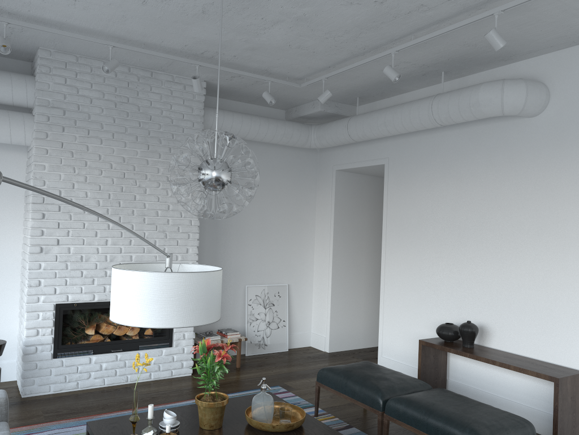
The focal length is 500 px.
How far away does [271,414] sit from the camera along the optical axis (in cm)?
313

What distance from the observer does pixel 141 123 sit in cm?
514

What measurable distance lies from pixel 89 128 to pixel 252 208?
2.32 metres

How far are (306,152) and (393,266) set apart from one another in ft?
6.99

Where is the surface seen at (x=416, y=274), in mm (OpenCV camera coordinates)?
(1379, 617, 5446)

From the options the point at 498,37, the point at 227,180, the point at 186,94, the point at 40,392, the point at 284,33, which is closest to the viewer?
the point at 227,180

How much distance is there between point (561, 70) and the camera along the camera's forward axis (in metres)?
4.20

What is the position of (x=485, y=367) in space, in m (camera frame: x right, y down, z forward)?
(1.83, 1.40, 4.68)

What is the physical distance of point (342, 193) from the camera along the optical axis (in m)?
6.81

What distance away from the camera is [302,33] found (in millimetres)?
4073

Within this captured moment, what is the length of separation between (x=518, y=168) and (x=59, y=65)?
434 cm

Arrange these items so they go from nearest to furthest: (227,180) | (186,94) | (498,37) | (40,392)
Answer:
(227,180) < (498,37) < (40,392) < (186,94)

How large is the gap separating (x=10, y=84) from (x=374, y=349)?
212 inches

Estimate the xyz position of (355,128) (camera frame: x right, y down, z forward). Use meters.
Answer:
(0.76, -1.02, 5.74)

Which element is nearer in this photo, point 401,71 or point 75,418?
point 75,418

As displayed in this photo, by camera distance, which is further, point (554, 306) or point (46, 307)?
point (46, 307)

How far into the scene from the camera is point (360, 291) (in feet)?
22.9

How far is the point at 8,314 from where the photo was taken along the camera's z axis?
5025mm

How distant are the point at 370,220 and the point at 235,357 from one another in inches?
103

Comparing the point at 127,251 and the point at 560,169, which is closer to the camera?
the point at 560,169

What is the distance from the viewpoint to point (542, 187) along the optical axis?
4.29m

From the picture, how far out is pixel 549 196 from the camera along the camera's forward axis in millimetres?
4233

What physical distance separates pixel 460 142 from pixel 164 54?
2978 mm
